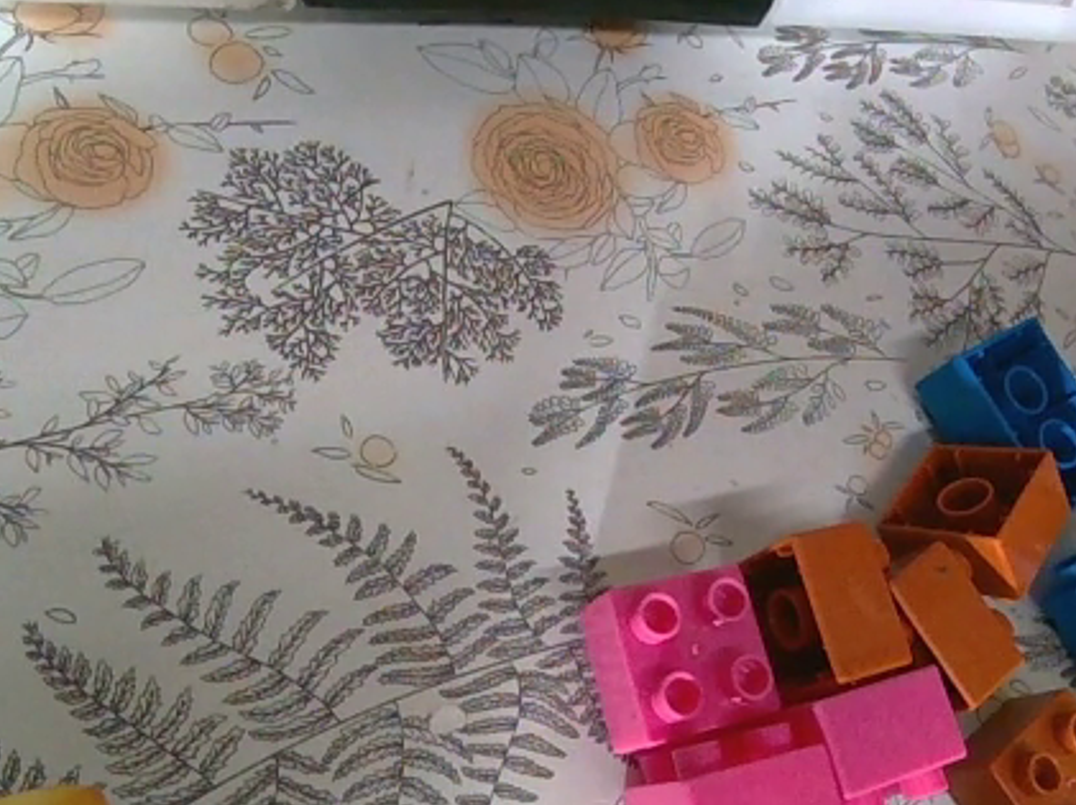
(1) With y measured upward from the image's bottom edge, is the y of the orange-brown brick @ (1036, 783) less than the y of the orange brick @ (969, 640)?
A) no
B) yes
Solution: B
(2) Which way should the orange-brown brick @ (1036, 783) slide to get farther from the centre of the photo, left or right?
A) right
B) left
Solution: A
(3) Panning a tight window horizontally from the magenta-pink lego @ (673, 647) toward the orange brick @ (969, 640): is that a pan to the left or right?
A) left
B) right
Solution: B
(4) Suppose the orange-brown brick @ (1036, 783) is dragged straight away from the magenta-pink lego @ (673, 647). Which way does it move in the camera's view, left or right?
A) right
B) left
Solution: A
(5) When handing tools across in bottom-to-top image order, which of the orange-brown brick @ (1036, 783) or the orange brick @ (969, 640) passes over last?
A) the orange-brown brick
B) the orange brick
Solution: B
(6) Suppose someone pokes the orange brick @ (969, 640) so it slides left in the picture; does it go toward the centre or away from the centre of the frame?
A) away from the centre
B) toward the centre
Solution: B
